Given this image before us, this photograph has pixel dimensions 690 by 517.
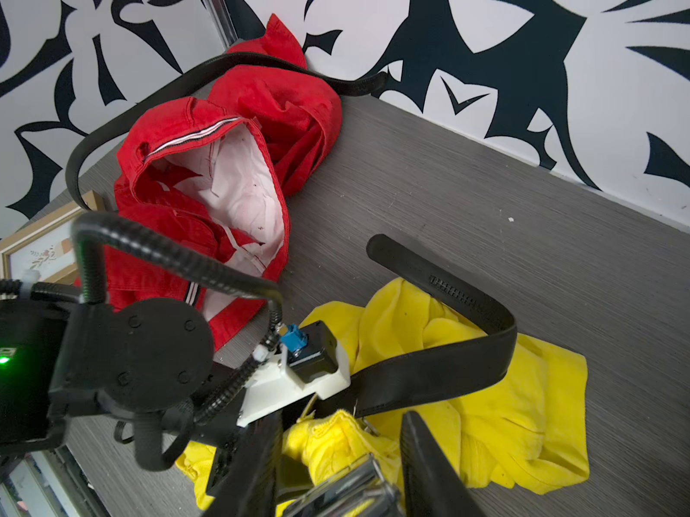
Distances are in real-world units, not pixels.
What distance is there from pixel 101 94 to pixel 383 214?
24.47 inches

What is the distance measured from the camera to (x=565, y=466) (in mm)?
300

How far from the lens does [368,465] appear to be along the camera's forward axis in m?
0.069

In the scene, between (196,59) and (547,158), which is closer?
(547,158)

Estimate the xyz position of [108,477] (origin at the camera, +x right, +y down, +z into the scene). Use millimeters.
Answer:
(-291, 251, 353)

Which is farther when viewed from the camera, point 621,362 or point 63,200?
point 63,200

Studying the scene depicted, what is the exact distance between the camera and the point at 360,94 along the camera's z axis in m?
0.586

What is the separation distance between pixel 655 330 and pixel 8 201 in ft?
3.417

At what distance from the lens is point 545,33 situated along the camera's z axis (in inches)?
14.30

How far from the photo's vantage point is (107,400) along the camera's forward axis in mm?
140

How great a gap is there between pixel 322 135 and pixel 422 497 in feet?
1.512

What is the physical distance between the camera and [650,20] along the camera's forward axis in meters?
0.303

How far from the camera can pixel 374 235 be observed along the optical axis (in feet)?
1.465

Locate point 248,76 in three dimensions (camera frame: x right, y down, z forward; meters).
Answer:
(-0.159, -0.279, 0.477)

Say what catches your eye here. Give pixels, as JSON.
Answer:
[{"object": "black belt", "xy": [439, 376]}]

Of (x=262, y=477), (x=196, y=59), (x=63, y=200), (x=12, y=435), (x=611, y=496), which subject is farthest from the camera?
(x=196, y=59)

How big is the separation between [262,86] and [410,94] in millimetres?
266

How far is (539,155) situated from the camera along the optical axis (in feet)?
1.533
